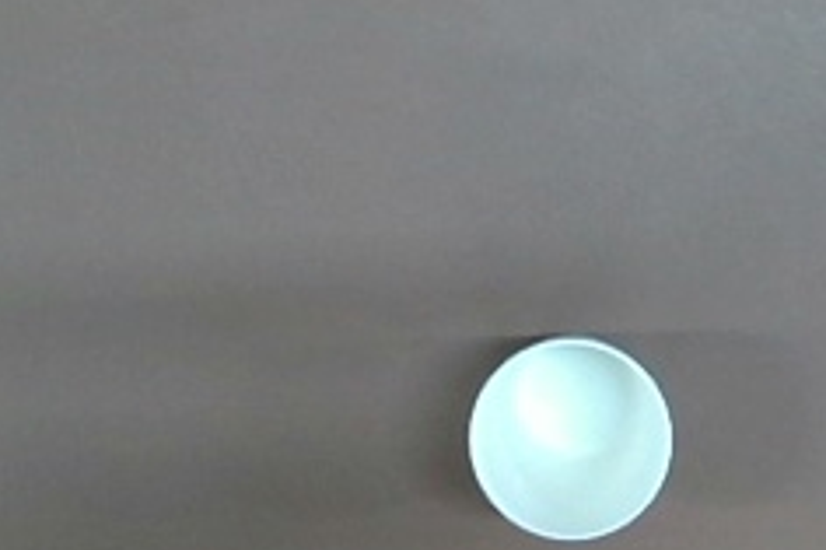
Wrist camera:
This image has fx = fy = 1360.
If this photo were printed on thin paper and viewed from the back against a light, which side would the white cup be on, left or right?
left
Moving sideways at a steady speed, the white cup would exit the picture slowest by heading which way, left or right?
left
